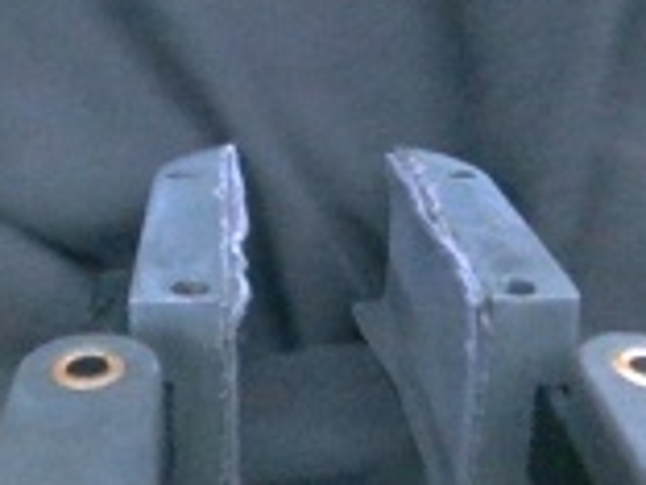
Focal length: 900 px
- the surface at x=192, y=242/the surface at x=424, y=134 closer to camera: The surface at x=192, y=242.
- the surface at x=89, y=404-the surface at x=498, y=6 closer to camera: The surface at x=89, y=404.
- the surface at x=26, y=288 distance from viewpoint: 14.8 centimetres.
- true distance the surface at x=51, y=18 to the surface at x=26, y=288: 4.8 centimetres.
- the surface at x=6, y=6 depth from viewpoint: 15.1 centimetres.
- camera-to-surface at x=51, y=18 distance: 15.4 centimetres.
